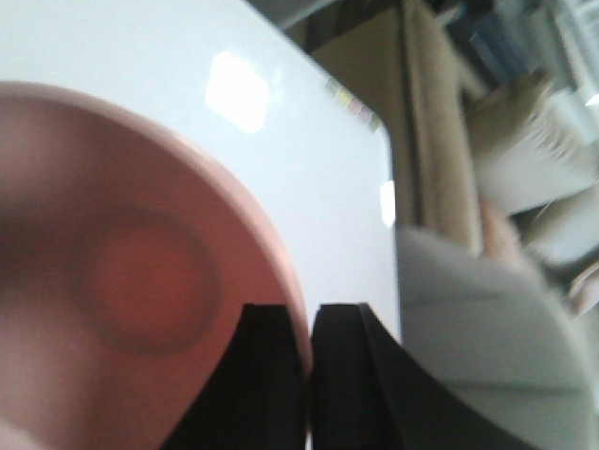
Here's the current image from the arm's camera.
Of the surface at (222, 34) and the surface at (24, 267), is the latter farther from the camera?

No

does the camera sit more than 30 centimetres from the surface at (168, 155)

No

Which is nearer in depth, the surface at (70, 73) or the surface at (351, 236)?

The surface at (70, 73)

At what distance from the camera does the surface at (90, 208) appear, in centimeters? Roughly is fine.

15 centimetres

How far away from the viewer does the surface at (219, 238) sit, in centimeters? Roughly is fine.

15 centimetres

